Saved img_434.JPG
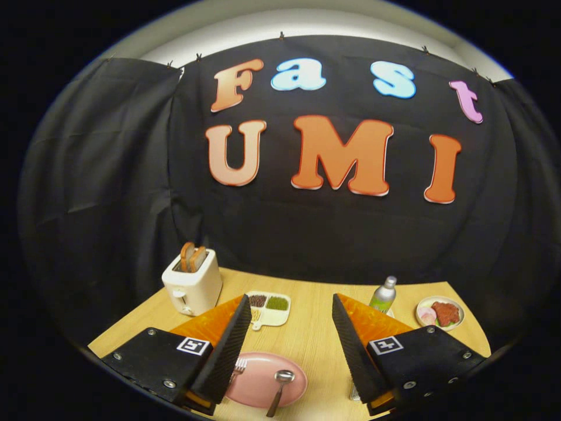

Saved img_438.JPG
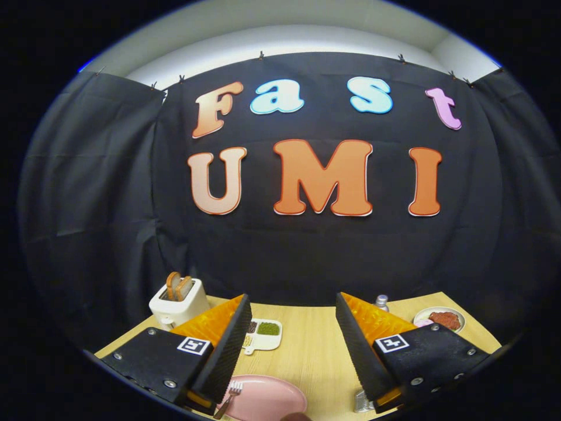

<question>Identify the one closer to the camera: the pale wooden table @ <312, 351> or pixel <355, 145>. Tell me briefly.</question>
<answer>the pale wooden table @ <312, 351></answer>
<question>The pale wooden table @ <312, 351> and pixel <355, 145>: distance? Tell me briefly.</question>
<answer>Roughly 768mm in a straight line.</answer>
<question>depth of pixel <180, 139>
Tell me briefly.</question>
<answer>Around 795mm.</answer>
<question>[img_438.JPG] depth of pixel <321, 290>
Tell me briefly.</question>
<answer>Maybe 720mm.</answer>
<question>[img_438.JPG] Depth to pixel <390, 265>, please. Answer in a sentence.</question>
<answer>It's about 638mm away.</answer>
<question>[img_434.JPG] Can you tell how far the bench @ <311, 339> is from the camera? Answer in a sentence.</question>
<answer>It's roughly 393mm from the lens.</answer>
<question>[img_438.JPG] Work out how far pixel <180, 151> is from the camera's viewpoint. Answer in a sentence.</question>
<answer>I'd say 801mm.</answer>
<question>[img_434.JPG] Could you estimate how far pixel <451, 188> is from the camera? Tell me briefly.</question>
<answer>Around 509mm.</answer>
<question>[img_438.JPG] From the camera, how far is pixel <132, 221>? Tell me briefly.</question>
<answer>Roughly 735mm.</answer>
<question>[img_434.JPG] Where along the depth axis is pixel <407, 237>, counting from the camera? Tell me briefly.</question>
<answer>Looks like 621mm.</answer>
